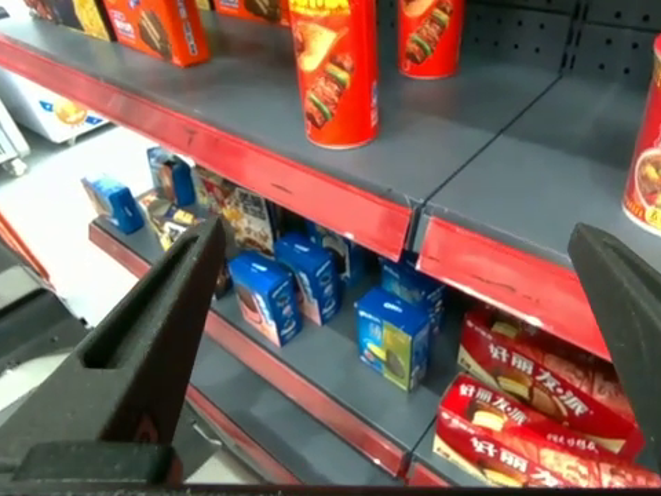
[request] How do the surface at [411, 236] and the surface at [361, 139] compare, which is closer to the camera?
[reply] the surface at [411, 236]
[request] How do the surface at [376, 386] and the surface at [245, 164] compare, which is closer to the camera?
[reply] the surface at [245, 164]
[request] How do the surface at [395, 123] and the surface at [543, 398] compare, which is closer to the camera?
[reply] the surface at [395, 123]
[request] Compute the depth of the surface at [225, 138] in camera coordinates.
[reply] 431 mm
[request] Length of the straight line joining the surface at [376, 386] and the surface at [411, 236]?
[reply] 409 mm
